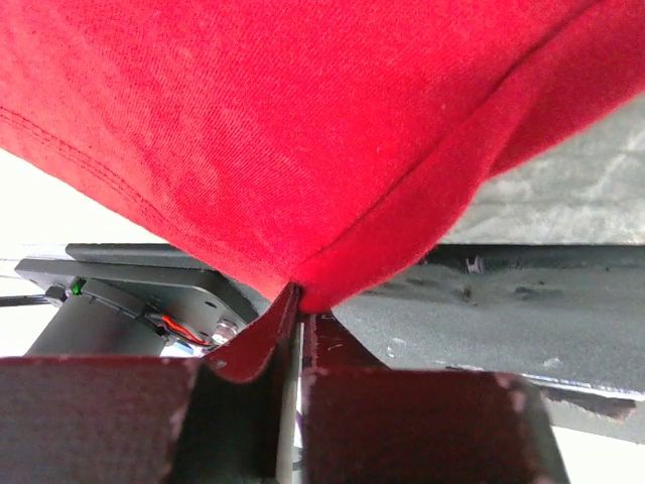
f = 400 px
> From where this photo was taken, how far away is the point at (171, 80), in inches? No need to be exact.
4
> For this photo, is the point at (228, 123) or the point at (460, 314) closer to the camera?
point at (228, 123)
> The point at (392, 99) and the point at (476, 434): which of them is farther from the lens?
point at (392, 99)
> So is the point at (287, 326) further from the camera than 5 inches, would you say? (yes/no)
no
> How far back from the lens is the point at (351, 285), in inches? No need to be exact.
5
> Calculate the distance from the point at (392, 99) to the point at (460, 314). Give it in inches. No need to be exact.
3
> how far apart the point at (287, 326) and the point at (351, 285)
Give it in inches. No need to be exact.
1
